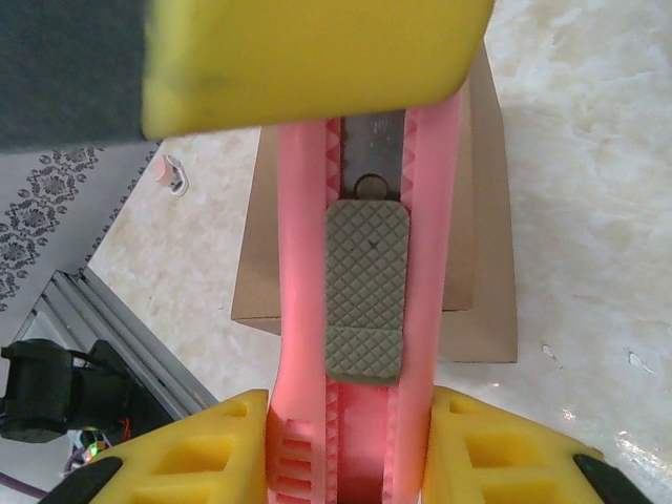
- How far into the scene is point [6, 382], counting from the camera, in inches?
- about 14.2 in
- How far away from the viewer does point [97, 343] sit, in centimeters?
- about 54.6 cm
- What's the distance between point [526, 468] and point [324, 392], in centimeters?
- about 3.6 cm
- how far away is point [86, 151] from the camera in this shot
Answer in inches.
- about 25.9 in
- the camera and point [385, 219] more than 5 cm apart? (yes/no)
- yes
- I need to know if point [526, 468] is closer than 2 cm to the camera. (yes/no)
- no
